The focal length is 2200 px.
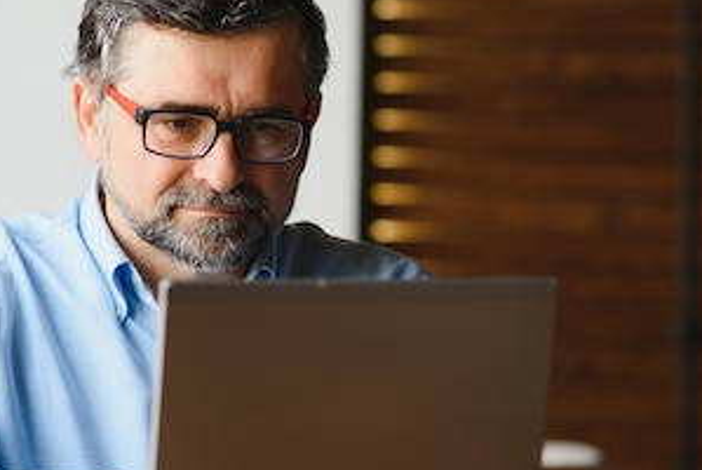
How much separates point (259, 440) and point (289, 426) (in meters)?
0.03

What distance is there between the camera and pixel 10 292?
8.15ft

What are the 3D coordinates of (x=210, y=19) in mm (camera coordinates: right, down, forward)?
(-155, -236, 2424)

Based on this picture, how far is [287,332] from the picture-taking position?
1879mm

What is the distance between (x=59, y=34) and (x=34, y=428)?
282 centimetres

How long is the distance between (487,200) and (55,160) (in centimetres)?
106

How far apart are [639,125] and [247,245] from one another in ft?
10.3

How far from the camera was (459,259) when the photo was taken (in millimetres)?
5443

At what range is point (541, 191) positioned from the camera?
544 centimetres

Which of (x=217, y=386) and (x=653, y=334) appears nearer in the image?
(x=217, y=386)

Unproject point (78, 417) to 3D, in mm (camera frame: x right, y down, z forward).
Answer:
(-304, 203, 2468)

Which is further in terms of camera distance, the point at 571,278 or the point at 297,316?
the point at 571,278

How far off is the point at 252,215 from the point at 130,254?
8.1 inches

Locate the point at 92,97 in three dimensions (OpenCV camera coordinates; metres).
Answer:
(-0.30, -0.16, 2.59)

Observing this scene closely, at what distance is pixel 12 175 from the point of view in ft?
17.0

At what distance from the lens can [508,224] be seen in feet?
17.8

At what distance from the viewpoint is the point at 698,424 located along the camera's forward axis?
5.48 meters

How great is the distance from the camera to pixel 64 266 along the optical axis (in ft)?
8.28

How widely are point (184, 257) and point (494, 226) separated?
3034 mm

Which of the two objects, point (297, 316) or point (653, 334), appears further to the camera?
point (653, 334)

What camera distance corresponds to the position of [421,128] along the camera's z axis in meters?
5.40
